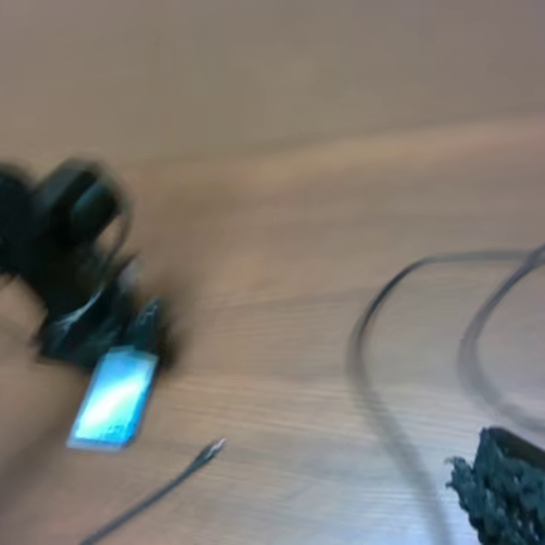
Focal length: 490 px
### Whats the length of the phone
11.2 cm

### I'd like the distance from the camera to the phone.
54.4 cm

